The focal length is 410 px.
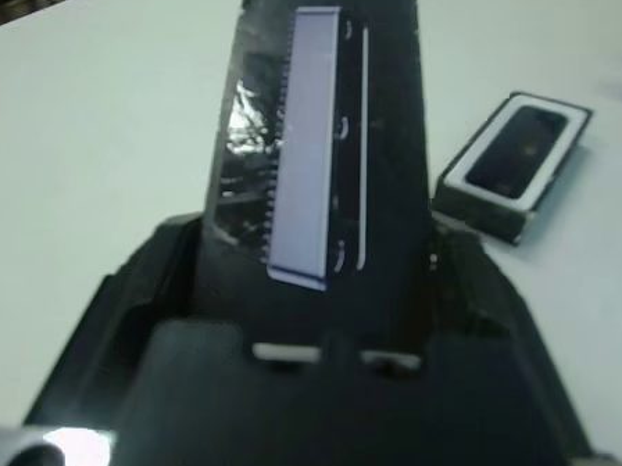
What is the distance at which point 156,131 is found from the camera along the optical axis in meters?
0.317

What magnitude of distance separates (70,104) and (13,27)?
262mm

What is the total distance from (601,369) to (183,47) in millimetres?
427

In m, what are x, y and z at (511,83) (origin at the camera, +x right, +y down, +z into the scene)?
(0.154, -0.114, 0.321)

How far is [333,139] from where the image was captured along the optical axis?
11.2 cm

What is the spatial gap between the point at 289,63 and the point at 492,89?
9.78 inches

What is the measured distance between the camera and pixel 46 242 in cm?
24.3

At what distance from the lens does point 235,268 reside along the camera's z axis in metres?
0.097

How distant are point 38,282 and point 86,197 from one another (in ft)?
0.224

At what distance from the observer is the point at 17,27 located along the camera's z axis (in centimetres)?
50.7

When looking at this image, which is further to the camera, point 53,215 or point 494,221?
point 53,215

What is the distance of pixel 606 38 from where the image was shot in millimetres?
360

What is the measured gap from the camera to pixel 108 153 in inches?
11.85

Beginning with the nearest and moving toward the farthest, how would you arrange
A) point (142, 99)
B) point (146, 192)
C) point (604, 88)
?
1. point (146, 192)
2. point (604, 88)
3. point (142, 99)

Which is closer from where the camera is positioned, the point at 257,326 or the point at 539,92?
the point at 257,326

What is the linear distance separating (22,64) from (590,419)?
1.793ft

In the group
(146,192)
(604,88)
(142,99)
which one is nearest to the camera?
(146,192)

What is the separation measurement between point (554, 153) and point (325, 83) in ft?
0.553

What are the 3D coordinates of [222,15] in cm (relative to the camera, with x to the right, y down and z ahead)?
(-9.8, -24.2, 47.1)

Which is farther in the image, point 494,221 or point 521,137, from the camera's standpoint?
point 521,137

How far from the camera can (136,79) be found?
1.245ft

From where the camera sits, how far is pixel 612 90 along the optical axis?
0.996 feet

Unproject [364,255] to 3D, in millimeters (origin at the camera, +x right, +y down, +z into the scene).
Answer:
(13, 6, 98)
